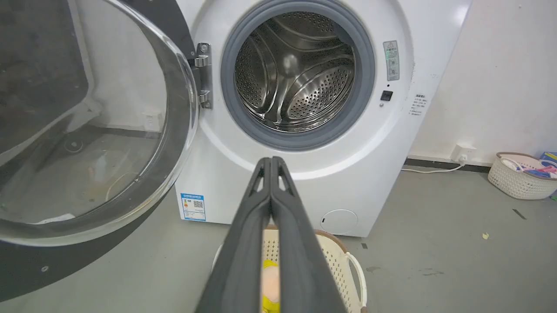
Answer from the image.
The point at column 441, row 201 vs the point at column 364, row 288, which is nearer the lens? point at column 364, row 288
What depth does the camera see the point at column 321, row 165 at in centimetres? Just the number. 56.4
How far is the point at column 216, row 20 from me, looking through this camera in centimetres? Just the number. 41.7
